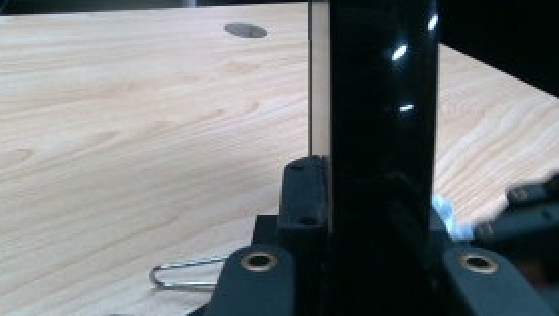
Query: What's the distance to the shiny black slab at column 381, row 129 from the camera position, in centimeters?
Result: 6.1
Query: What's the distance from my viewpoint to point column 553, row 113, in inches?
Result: 17.5
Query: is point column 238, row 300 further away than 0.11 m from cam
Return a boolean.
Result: false
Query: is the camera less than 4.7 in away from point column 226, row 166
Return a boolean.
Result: false
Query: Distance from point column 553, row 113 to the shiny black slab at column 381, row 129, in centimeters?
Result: 47.5
